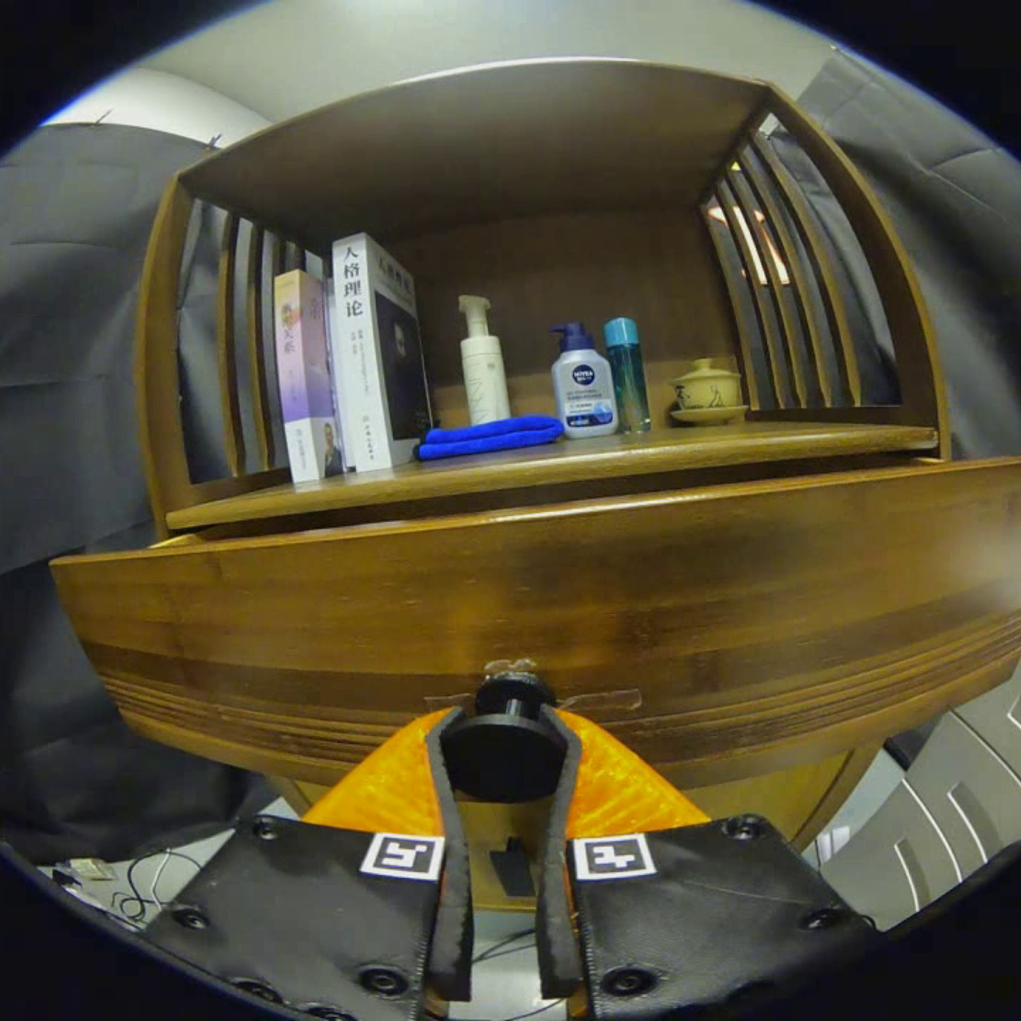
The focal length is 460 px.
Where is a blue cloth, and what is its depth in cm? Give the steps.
Position in the image: (523, 430)
Opposite edges: (417, 447), (560, 425)
Apparent size = sqrt((560 - 417)**2 + (447 - 425)**2) = 145 px
Actual size ~ 13.2 cm
Depth = focal length * actual size / apparent size = 460 * 13.2 / 145 = 41.9 cm
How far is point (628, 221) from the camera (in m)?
0.47
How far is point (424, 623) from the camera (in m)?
0.15
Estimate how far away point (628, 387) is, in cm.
44.5
